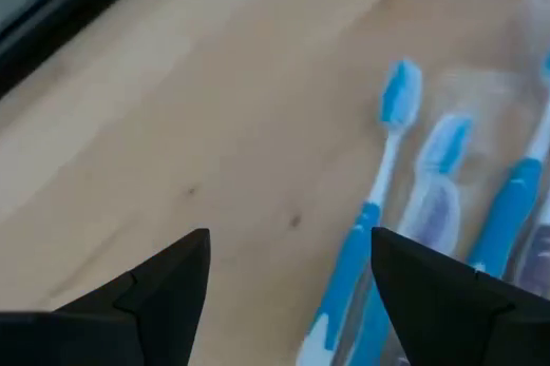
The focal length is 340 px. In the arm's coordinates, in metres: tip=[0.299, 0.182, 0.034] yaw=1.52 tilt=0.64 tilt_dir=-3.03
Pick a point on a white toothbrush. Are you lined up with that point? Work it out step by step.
White toothbrush: at (533, 275)
Spot straight below the gripper: (291, 250)
Error right in the picture ≈ 0.091 m
Error up in the picture ≈ -0.012 m
Picture right, in the arm's axes = (cos(yaw), sin(yaw)) = (cos(1.52), sin(1.52)) = (0.051, 0.999)
Picture up, in the arm's axes = (-sin(yaw), cos(yaw)) = (-0.999, 0.051)
Move = error right × picture right + error up × picture up = 0.091 × (0.051, 0.999) + (-0.012) × (-0.999, 0.051) = (0.017, 0.090) m
New position = tip + move = (0.299, 0.182) + (0.017, 0.090) = (0.316, 0.272) m
Length of the move = √(0.017² + 0.090²) = 0.092 m
Lined up (within 0.02 m)? 0.092 ≥ 0.02, so no
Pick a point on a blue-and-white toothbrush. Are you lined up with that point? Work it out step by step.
Blue-and-white toothbrush: at (430, 219)
Spot straight below the gripper: (291, 250)
Error right in the picture ≈ 0.056 m
Error up in the picture ≈ 0.010 m
Picture right, in the arm's axes = (cos(yaw), sin(yaw)) = (cos(1.52), sin(1.52)) = (0.051, 0.999)
Picture up, in the arm's axes = (-sin(yaw), cos(yaw)) = (-0.999, 0.051)
Move = error right × picture right + error up × picture up = 0.056 × (0.051, 0.999) + 0.010 × (-0.999, 0.051) = (-0.007, 0.056) m
New position = tip + move = (0.299, 0.182) + (-0.007, 0.056) = (0.292, 0.238) m
Length of the move = √((-0.007)² + 0.056²) = 0.056 m
Lined up (within 0.02 m)? 0.056 ≥ 0.02, so no
